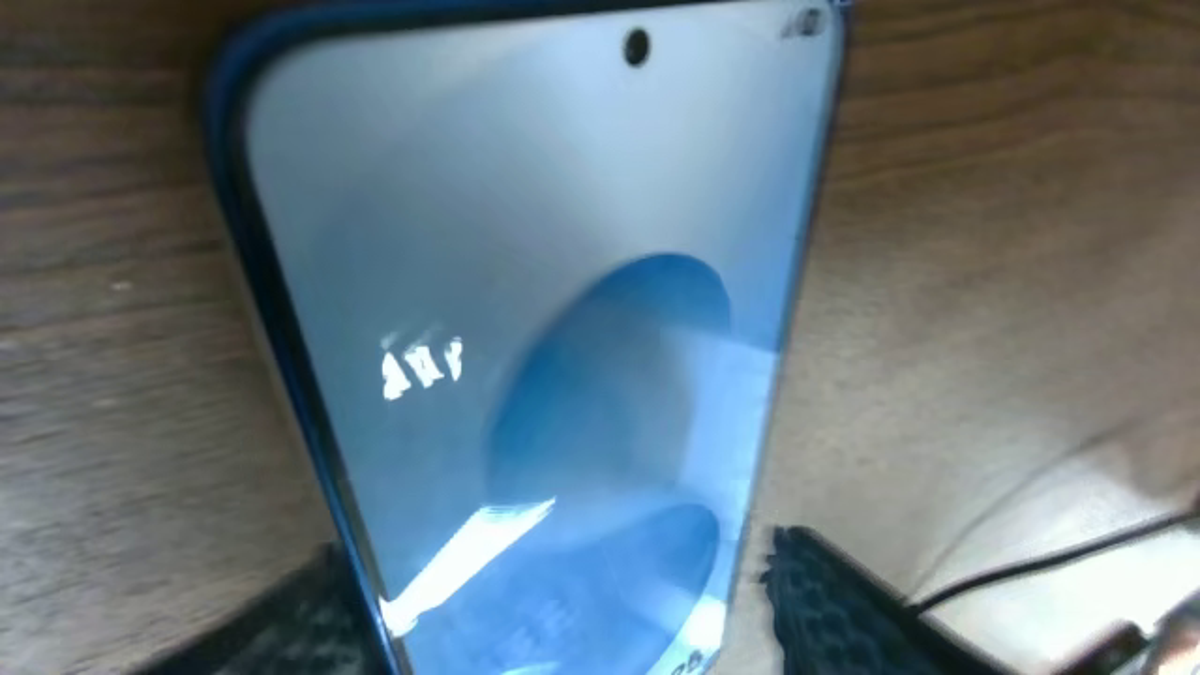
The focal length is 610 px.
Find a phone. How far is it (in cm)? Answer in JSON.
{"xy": [514, 177], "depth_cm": 6.5}
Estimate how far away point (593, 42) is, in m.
0.062
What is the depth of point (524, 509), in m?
0.090
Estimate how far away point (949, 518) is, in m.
0.205
